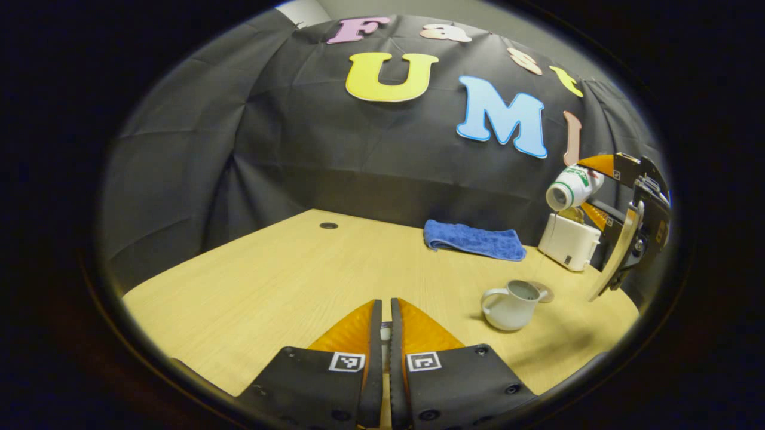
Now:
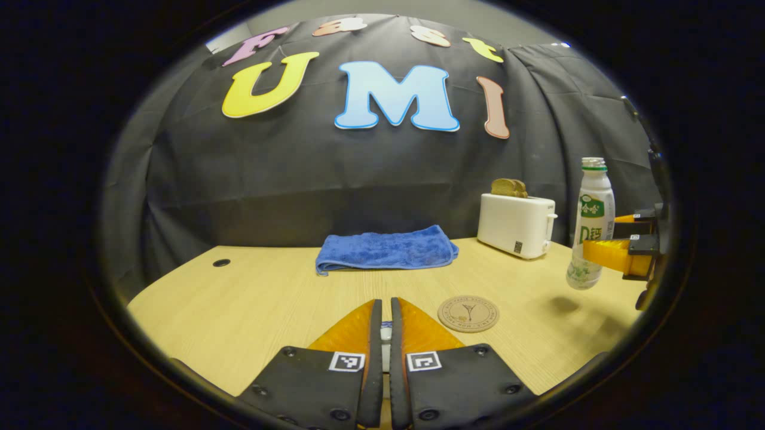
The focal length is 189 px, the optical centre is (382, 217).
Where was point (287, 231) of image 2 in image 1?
[394, 209]
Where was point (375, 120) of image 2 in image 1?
[488, 136]
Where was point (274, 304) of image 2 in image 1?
[402, 266]
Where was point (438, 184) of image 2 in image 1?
[522, 197]
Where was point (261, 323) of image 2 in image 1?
[397, 278]
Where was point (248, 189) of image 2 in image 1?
[368, 166]
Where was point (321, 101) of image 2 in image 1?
[441, 105]
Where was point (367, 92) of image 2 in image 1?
[483, 109]
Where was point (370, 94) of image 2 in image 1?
[485, 112]
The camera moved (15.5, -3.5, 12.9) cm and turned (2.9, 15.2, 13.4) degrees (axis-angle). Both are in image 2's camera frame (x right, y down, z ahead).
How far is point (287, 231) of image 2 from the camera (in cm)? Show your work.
Match in image 1: (394, 209)
Lens distortion: too large to triangulate
Depth ≈ 53.3 cm
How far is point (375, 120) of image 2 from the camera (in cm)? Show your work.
Match in image 1: (488, 136)
Lens distortion: too large to triangulate
Depth ≈ 49.8 cm
